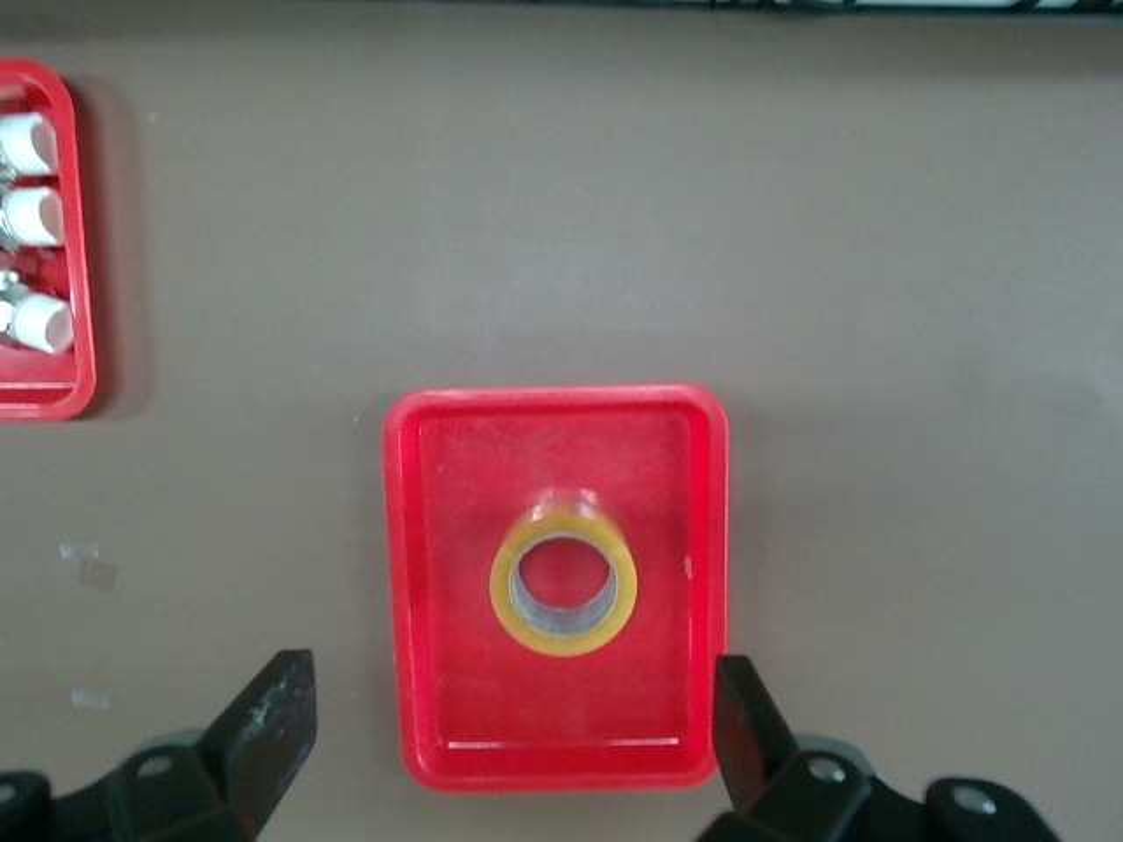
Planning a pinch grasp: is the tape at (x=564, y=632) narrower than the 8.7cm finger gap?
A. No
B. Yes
A
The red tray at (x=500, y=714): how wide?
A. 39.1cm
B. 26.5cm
B
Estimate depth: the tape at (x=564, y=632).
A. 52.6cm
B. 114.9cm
A
